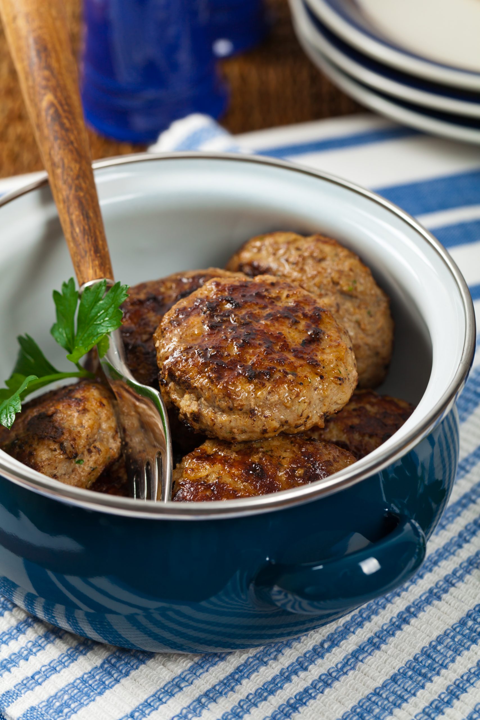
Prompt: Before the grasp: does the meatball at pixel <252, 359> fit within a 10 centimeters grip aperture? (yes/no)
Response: Yes

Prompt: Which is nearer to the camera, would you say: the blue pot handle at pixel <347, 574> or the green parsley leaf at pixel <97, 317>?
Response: blue pot handle

